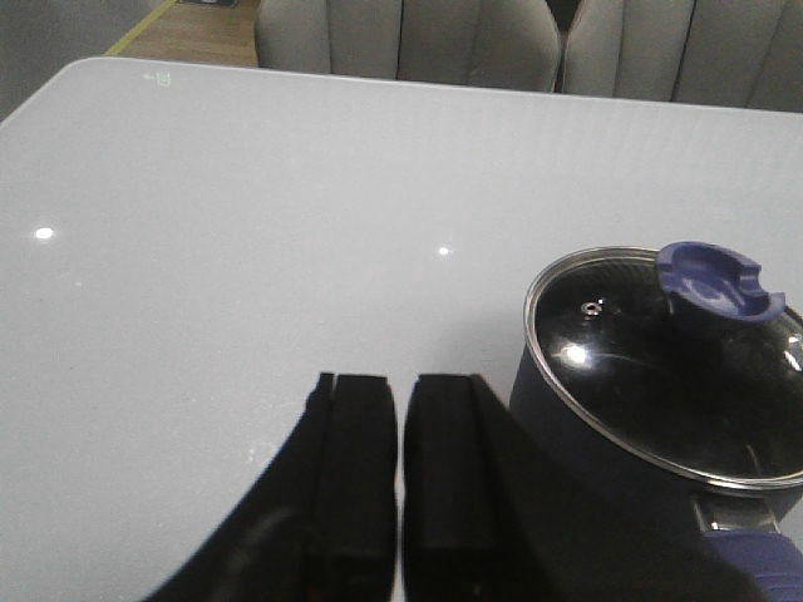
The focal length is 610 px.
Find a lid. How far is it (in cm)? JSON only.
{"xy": [681, 370], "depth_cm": 30.9}
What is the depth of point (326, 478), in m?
0.083
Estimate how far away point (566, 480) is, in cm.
7.9
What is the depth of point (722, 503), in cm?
27.2
